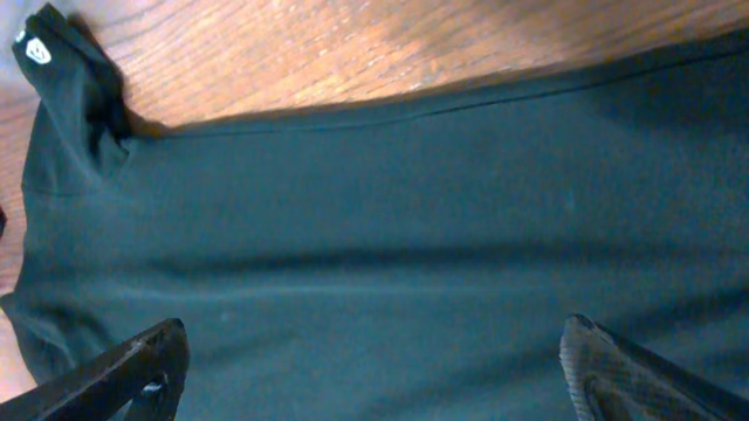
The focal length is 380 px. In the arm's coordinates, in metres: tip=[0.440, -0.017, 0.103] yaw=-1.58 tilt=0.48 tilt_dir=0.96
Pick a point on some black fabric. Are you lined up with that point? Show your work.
Black fabric: pixel (372, 246)
Going straight down, the gripper lands at: (458, 244)
Offset right in the picture ≈ -0.049 m
Offset up in the picture ≈ -0.006 m
Picture right, in the arm's axes = (cos(yaw), sin(yaw)) = (cos(-1.58), sin(-1.58)) = (-0.009, -1.000)
Picture up, in the arm's axes = (-sin(yaw), cos(yaw)) = (1.000, -0.009)
Move = offset right · picture right + offset up · picture up = -0.049 · (-0.009, -1.000) + (-0.006) · (1.000, -0.009) = (-0.006, 0.049) m
Goal = tip + move = (0.440, -0.017) + (-0.006, 0.049) = (0.434, 0.032) m
Distance to move = √((-0.006)² + 0.049²) = 0.049 m
Lined up (within 0.02 m)? 0.049 ≥ 0.02, so no
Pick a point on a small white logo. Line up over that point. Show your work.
Small white logo: pixel (38, 53)
Going straight down, the gripper lands at: (458, 244)
Offset right in the picture ≈ -0.311 m
Offset up in the picture ≈ 0.117 m
Picture right, in the arm's axes = (cos(yaw), sin(yaw)) = (cos(-1.58), sin(-1.58)) = (-0.009, -1.000)
Picture up, in the arm's axes = (-sin(yaw), cos(yaw)) = (1.000, -0.009)
Move = offset right · picture right + offset up · picture up = -0.311 · (-0.009, -1.000) + 0.117 · (1.000, -0.009) = (0.120, 0.310) m
Goal = tip + move = (0.440, -0.017) + (0.120, 0.310) = (0.560, 0.293) m
Distance to move = √(0.120² + 0.310²) = 0.332 m
Lined up already (within 0.02 m)? 0.332 ≥ 0.02, so no
